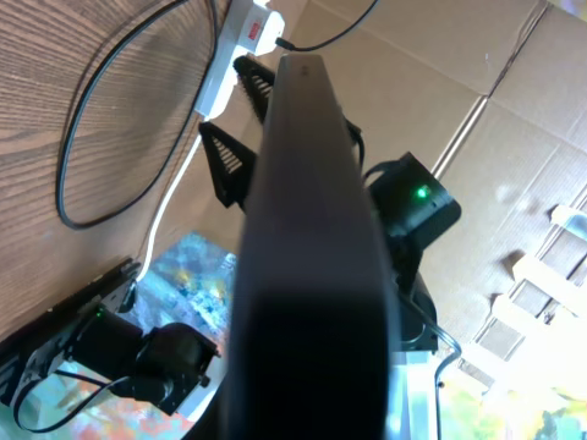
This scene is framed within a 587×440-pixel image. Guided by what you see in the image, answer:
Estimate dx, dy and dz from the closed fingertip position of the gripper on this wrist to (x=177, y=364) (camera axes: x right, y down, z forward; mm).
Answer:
(-112, 114, 303)

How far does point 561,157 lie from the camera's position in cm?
90.1

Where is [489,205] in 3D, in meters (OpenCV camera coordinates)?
(0.452, -0.032, 0.938)

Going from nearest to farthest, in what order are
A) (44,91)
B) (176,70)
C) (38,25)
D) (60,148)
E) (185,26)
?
(38,25) < (44,91) < (60,148) < (185,26) < (176,70)

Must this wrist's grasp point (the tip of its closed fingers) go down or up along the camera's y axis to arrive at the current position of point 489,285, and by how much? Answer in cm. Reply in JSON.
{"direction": "down", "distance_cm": 12.5}

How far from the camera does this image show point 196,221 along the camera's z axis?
93.8cm

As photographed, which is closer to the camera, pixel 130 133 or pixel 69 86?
pixel 69 86

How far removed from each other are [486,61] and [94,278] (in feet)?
2.844

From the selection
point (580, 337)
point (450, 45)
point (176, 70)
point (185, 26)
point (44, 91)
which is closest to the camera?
point (44, 91)

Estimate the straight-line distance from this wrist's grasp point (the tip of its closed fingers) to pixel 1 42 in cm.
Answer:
20.4

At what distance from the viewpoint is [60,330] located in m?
0.378

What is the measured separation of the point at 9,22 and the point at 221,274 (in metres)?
0.899

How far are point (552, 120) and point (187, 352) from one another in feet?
2.941

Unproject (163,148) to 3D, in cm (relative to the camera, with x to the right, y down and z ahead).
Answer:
(-15.7, -8.6, 47.1)

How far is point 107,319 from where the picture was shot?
0.422 metres

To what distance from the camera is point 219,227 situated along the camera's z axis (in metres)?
0.998

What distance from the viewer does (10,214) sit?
25.8 centimetres

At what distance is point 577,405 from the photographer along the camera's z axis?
104.4cm

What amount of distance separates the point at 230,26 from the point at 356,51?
50.0 centimetres

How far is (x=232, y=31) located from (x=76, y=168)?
248 mm

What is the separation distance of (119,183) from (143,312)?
0.732 meters

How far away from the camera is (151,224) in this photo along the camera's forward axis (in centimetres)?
58.8

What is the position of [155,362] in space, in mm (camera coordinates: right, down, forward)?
(-139, 144, 393)

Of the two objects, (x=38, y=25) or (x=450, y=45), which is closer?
(x=38, y=25)

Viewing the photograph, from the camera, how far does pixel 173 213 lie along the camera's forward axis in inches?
26.64

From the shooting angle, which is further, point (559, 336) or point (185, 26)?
point (559, 336)

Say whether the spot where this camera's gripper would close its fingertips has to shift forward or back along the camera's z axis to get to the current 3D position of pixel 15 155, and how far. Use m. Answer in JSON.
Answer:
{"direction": "forward", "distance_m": 0.139}
